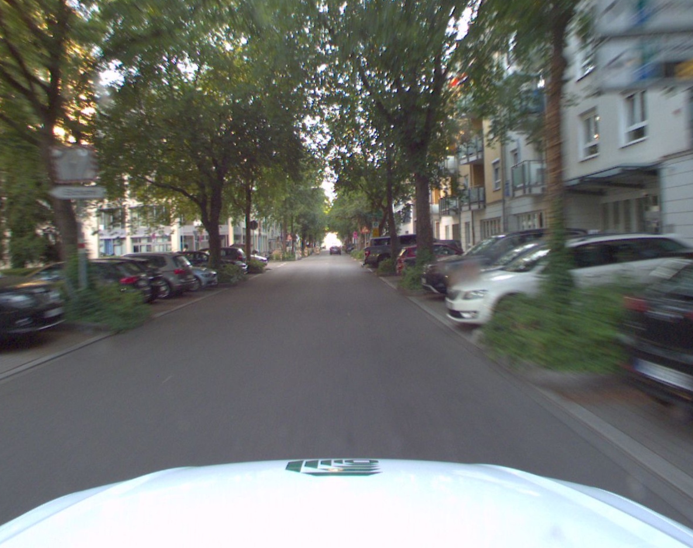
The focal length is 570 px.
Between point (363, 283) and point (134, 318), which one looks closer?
point (134, 318)

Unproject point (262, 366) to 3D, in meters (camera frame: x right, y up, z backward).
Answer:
(-1.12, -1.18, -7.47)

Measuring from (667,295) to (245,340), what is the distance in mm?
6614

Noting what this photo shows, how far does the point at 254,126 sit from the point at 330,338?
12471mm

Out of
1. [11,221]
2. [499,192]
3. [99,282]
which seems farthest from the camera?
[499,192]

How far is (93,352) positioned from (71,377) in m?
2.06

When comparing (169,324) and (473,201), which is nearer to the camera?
(169,324)

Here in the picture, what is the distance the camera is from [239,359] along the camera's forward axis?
7.76 meters

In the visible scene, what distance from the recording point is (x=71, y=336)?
1038 centimetres

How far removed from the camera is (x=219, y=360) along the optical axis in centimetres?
788

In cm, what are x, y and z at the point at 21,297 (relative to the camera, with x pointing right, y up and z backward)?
(-542, -39, -924)

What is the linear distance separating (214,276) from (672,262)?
19.2 meters

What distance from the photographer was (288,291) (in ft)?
65.5

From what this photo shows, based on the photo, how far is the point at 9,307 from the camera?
29.5 feet

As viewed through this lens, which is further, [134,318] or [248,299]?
[248,299]

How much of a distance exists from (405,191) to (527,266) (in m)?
27.7

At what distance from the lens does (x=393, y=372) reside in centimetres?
699

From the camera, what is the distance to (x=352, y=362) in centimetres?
750

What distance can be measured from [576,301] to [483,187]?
27327 millimetres

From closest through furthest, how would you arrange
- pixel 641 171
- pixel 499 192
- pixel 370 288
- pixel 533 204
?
pixel 641 171 → pixel 370 288 → pixel 533 204 → pixel 499 192

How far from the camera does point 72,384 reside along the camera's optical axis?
268 inches

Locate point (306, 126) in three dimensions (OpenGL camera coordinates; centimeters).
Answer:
(-157, 549, -2101)

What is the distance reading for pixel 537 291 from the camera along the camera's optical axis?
7951 millimetres
